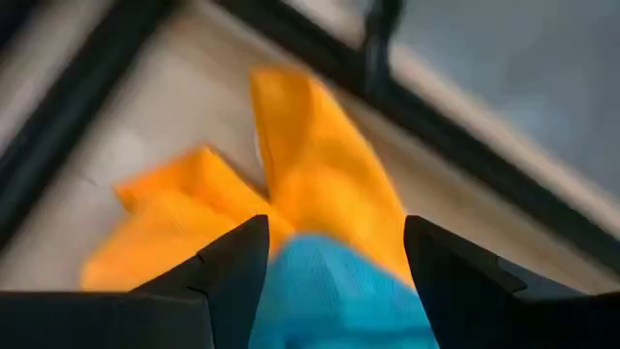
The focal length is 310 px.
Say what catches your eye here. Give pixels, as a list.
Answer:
- orange towel (203, 241)
- blue towel (334, 297)

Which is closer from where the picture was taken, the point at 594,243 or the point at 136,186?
the point at 136,186

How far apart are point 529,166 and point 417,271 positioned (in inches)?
6.08

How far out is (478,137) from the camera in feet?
0.646

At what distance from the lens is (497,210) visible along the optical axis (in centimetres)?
20.9

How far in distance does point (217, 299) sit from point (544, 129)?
0.246 metres

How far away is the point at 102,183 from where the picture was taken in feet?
0.574

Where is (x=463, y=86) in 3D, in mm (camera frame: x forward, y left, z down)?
(206, -100, -60)

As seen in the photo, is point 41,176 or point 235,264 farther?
point 41,176

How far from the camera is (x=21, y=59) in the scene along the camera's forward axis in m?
0.162

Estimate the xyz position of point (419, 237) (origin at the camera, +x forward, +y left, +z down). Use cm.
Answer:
(9.3, -3.2, 1.8)

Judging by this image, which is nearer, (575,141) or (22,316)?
(22,316)

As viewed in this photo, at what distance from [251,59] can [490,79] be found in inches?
6.27

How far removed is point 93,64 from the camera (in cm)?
17.0

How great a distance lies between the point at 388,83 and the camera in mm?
185

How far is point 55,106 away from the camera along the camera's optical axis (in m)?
0.167

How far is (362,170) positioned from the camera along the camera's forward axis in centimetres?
17.2

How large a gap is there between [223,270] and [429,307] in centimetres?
5.9
